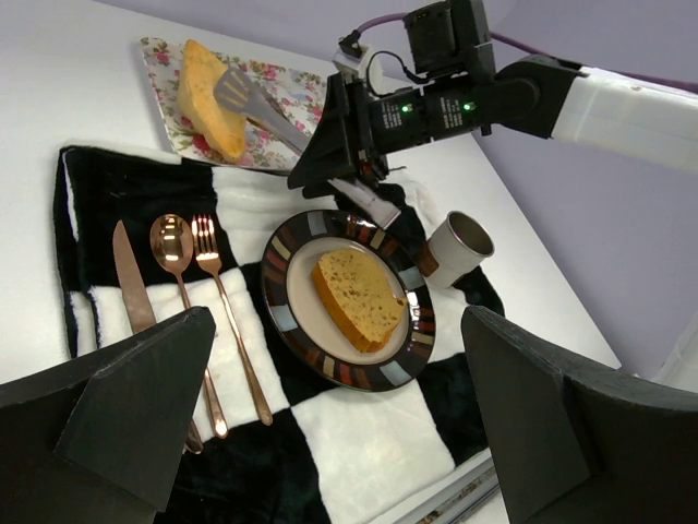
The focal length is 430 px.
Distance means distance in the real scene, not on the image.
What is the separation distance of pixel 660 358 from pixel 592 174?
13.79 inches

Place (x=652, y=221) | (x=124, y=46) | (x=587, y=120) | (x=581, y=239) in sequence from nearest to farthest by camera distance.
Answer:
(x=587, y=120) → (x=124, y=46) → (x=652, y=221) → (x=581, y=239)

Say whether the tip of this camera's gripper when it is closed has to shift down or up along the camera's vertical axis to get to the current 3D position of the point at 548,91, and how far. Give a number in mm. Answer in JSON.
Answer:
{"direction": "up", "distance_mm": 164}

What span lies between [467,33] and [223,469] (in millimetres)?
402

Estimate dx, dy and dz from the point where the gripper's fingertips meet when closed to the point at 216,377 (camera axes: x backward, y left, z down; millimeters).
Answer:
(-215, 110, 77)

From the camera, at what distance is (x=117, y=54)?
51.5 cm

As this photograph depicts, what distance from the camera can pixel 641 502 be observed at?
0.202 feet

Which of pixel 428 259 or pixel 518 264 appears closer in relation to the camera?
pixel 428 259

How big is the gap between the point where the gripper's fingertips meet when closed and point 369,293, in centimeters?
32.8

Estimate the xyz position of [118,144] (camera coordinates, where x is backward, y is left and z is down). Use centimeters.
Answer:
(-43.0, 23.8, -12.5)

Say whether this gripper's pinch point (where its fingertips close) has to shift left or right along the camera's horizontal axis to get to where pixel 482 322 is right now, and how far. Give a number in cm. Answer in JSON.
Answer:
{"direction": "right", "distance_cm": 4.4}

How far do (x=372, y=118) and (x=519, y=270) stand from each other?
453mm

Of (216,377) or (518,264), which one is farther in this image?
(518,264)

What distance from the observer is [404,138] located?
16.81 inches

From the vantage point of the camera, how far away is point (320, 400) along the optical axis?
1.322 feet

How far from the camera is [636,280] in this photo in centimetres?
75.5

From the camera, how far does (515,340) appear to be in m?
0.11

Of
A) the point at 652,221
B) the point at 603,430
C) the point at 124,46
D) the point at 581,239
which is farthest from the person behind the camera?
the point at 581,239

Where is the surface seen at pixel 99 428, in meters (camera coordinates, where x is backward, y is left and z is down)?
(-0.082, 0.049, 0.031)

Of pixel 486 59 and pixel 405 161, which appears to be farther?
pixel 405 161

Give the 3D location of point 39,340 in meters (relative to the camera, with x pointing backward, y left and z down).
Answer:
(-0.315, 0.233, 0.054)

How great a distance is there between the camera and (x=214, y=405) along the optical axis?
34.9 cm

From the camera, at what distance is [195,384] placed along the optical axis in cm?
13.1

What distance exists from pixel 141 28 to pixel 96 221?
1.117ft

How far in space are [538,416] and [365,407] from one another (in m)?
0.35

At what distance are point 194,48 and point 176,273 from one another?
0.962 feet

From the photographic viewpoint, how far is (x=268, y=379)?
39.0cm
